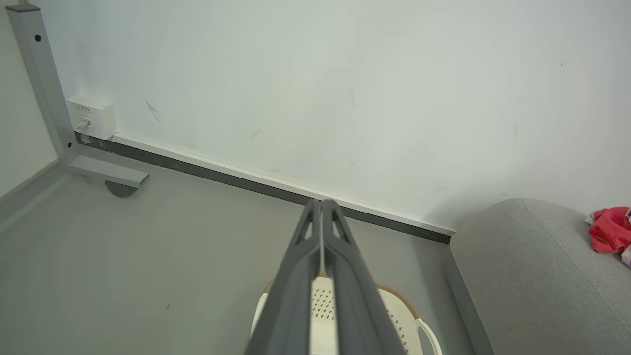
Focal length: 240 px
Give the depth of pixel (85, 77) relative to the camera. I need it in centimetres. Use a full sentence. Pixel (85, 77) has a depth from the camera of 56 centimetres.
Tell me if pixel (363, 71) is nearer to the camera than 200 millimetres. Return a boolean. False
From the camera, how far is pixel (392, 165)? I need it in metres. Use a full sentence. Pixel (392, 165) appears at a camera distance of 0.69 metres.
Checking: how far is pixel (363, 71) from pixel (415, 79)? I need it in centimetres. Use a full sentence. The 3D distance between pixel (363, 71) and pixel (415, 79) comes to 12 centimetres.
